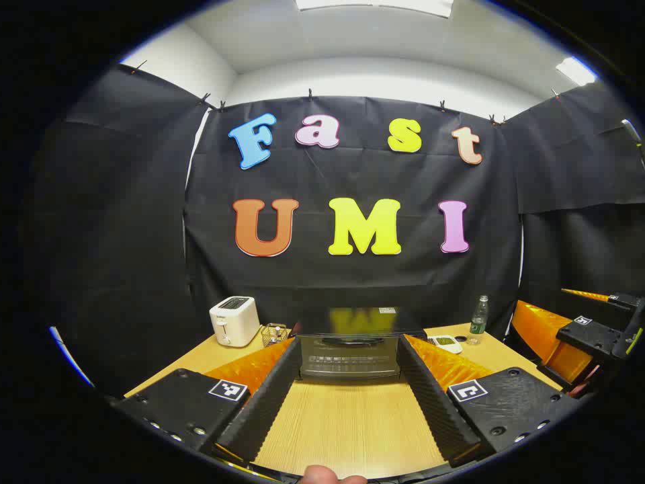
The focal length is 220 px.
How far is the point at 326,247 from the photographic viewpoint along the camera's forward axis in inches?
36.53

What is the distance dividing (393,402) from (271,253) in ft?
2.576

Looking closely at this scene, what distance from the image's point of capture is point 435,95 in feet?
2.992

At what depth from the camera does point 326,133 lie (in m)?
0.959

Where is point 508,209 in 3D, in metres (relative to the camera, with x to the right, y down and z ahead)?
(0.934, -0.203, 0.776)

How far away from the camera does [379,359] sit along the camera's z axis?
0.410 metres

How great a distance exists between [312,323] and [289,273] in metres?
0.428

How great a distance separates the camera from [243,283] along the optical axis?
0.914 m

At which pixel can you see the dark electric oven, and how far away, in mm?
(349, 357), 419 mm

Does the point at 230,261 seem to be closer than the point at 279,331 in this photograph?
No

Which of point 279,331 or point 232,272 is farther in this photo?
point 232,272

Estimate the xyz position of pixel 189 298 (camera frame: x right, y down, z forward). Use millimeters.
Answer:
(-668, 301, 876)

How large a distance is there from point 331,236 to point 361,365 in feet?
2.051

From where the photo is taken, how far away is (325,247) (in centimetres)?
92.9

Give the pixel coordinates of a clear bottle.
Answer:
(479, 318)

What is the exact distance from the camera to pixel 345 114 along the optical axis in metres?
0.960

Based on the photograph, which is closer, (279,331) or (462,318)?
(279,331)

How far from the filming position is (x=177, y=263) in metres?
0.836

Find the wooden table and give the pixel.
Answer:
[344, 430]

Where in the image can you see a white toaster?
(234, 320)

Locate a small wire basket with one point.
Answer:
[274, 333]

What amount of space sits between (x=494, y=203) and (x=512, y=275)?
1.418 ft
